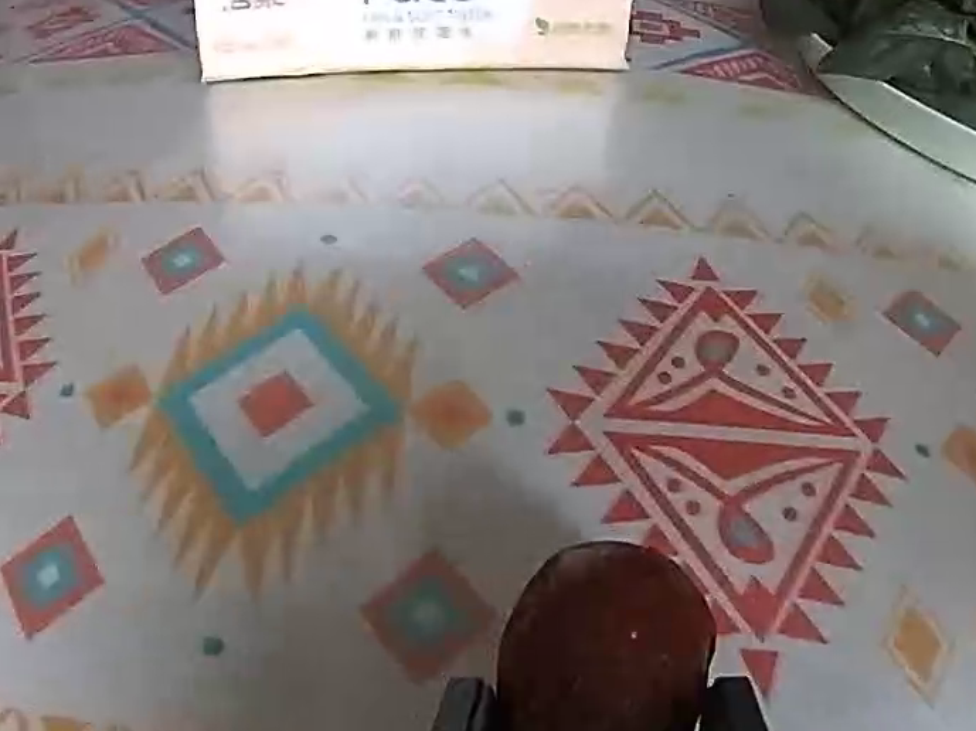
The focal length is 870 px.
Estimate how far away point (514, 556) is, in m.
0.151
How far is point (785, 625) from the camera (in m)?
0.149
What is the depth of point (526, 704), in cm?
11.0
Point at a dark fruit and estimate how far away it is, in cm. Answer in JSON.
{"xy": [606, 643], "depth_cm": 10.9}
